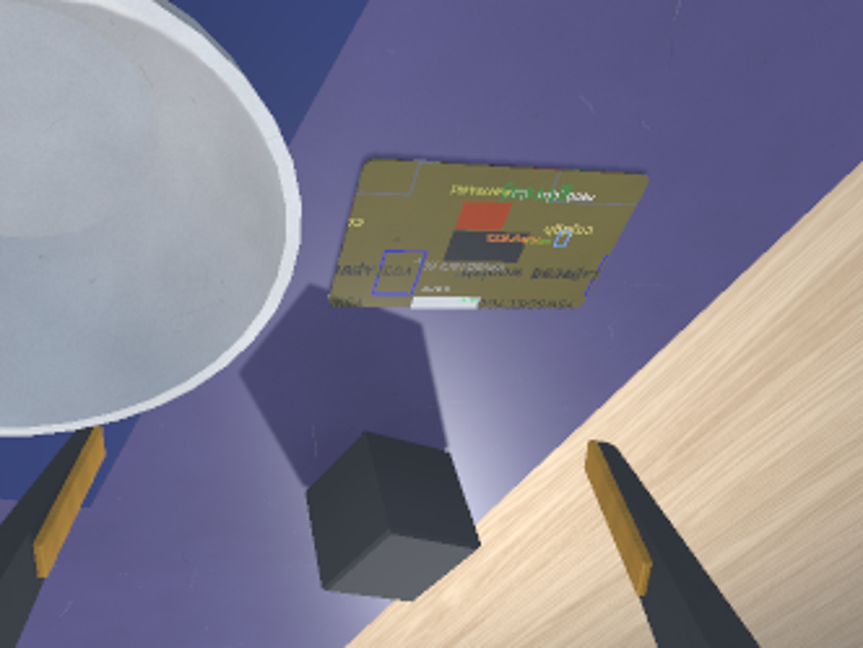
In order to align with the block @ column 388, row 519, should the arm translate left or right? Right, no doubt.
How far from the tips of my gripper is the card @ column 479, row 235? About 11.7 cm straight-line.
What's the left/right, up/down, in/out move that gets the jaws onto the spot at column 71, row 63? 5.9 cm left, 5.0 cm up and 6.3 cm forward, gripper frame.
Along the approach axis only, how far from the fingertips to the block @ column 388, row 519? 10.2 cm.
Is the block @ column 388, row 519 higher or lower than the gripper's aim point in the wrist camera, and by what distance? 10.2 cm down in the tool frame.
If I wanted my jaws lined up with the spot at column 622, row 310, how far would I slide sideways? 9.2 cm right or so.
